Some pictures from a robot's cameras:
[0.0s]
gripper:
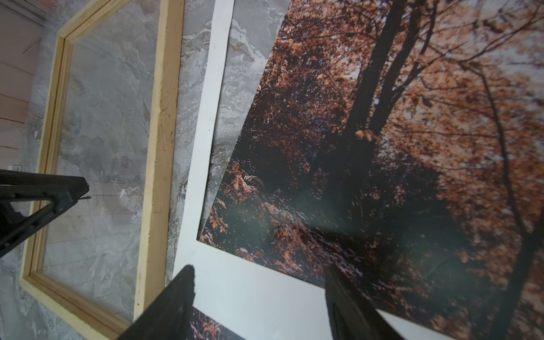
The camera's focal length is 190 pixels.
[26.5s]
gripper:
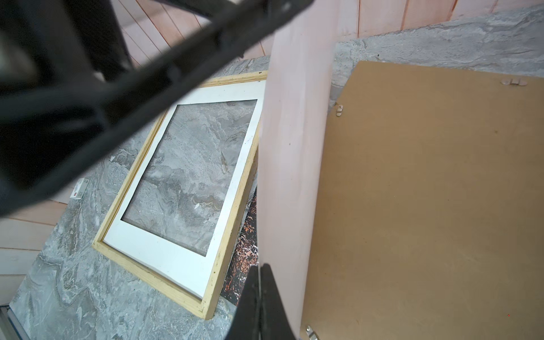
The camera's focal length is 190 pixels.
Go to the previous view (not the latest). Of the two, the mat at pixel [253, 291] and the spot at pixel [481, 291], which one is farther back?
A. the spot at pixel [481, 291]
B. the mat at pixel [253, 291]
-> B.
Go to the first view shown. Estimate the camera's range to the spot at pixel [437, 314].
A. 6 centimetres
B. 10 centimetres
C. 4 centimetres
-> B.
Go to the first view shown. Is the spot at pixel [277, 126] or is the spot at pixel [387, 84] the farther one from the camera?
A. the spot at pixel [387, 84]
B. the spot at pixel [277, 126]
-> B.
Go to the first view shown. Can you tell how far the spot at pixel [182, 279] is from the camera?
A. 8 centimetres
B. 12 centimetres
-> A.
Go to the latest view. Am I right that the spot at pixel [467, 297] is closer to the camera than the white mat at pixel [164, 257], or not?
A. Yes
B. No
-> A.
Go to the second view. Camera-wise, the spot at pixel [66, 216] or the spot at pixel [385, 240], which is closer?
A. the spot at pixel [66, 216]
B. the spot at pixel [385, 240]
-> B.
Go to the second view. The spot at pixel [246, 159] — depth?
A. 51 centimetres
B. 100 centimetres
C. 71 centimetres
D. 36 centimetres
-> D.
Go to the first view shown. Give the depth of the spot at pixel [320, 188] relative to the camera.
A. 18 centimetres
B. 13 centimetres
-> B.
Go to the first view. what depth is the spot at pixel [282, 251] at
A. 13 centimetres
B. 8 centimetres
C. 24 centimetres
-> A.
